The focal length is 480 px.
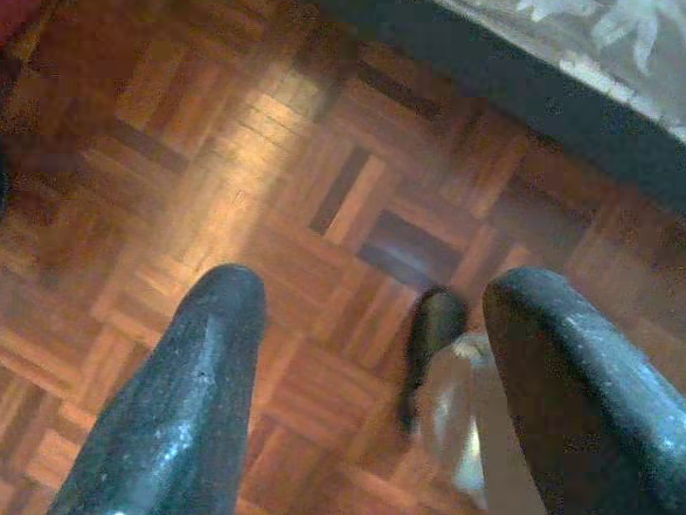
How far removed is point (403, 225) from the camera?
63.8 centimetres

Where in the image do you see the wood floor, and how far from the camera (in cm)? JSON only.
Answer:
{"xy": [198, 184], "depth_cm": 63.2}

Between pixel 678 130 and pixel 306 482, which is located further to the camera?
pixel 306 482

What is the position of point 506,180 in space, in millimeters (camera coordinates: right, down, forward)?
(218, -103, 632)

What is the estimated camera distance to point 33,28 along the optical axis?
0.623m

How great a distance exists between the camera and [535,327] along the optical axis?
0.081 meters

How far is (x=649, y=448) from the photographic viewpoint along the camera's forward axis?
0.181ft

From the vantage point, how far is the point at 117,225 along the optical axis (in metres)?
0.636

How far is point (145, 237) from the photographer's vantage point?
63.6 cm

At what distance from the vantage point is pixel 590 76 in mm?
403

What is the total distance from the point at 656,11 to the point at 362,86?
0.354m

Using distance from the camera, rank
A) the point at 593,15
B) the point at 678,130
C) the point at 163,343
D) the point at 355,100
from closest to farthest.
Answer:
1. the point at 163,343
2. the point at 593,15
3. the point at 678,130
4. the point at 355,100

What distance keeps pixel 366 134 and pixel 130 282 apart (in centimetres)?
37.7

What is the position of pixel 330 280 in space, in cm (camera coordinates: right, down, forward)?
(-1.9, 3.1, 64.3)

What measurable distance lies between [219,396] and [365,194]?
1.909ft

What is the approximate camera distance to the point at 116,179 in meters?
0.633

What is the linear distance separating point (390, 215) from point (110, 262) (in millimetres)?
386

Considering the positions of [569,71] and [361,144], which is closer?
[569,71]
